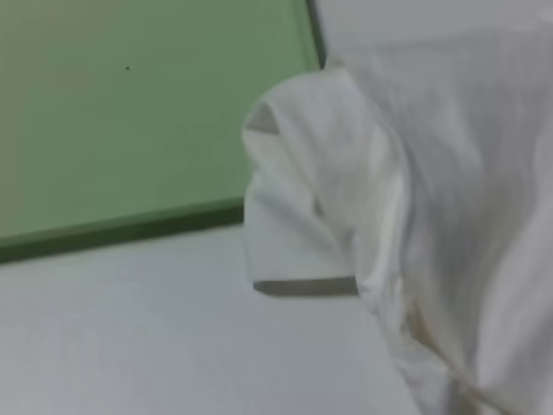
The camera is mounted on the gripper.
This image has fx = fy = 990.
Question: Give the depth of the tray at (25,35) relative to the camera. Answer in cm.
Answer: 35.7

Question: Tell me how far into the scene point (157,211) sits, measured from the camera. Answer in cm.
Answer: 32.2

Question: Checking: how far is the tray at (25,35) from point (190,260) in cm?
Answer: 10.7

Question: Report the depth value at point (15,209). Answer in cm.
Answer: 32.6

Question: what depth is point (25,396) at
Answer in cm.
Answer: 30.0

Question: what depth is point (130,270) at
Answer in cm.
Answer: 32.1

Question: Let me know the depth of point (62,402). Answer in cm.
Answer: 29.9

Question: Measure point (62,402) to point (157,211), straight line. Answer in cm.
Answer: 6.7

